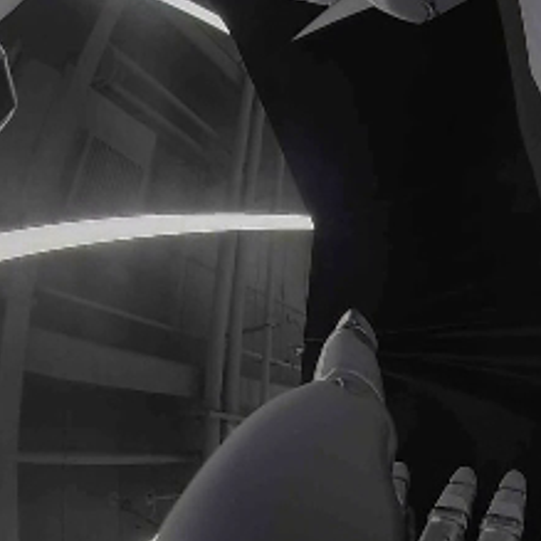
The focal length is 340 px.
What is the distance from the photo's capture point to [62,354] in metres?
1.743

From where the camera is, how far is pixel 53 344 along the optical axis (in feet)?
5.627

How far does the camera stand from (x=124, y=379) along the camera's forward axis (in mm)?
1962

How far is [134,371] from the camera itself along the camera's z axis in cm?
200.8

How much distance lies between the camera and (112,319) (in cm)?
217.6
